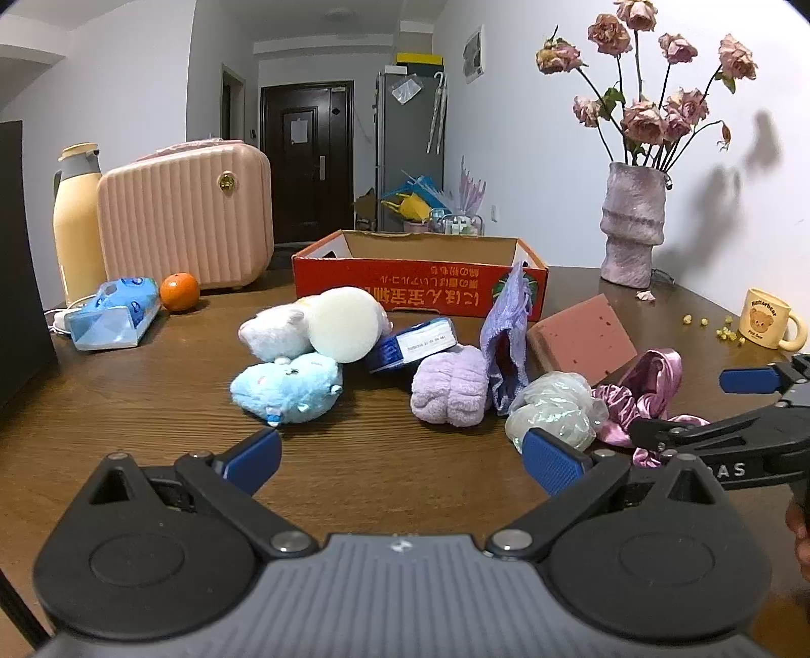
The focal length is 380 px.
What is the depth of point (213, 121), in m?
2.63
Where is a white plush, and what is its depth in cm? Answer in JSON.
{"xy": [276, 332], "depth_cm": 29.3}
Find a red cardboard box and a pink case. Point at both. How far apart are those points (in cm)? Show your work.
Red cardboard box: at (420, 274), depth ≈ 46.2 cm
Pink case: at (188, 218), depth ≈ 50.2 cm
Gap across the image ≈ 37.3 cm
Depth gap = 50.2 − 46.2 = 4.0 cm
Total distance = √(gap across the image² + depth gap²) = √(37.3² + 4.0²) = 37.5 cm
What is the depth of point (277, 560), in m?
0.06
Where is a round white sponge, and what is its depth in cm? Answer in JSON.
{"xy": [345, 324], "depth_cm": 30.1}
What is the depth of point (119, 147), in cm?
200.5
